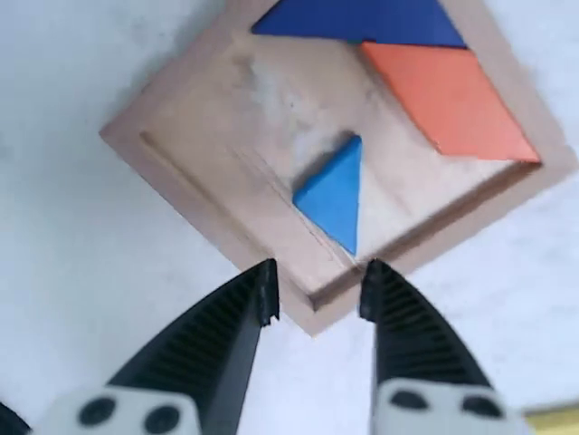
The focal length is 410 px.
Would you say the small light blue triangle seen at (335, 192) or the dark blue triangle seen at (362, 23) is farther from the camera?
the small light blue triangle
Between the square wooden tray seen at (207, 217) and the orange parallelogram seen at (448, 91), how far is it?
10.6 cm
How far does the square wooden tray seen at (207, 217) lie from the point of view of this shot?
17.5 cm
ok so point (415, 29) and point (402, 369), which one is further away from the camera in this shot
point (415, 29)
